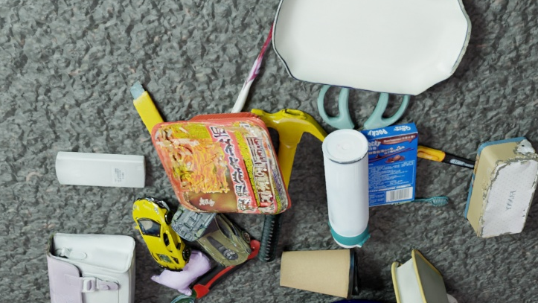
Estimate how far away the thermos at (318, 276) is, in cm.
120.0
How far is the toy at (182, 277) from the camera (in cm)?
121.2
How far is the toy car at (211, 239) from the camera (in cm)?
114.8
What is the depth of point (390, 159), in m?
1.06
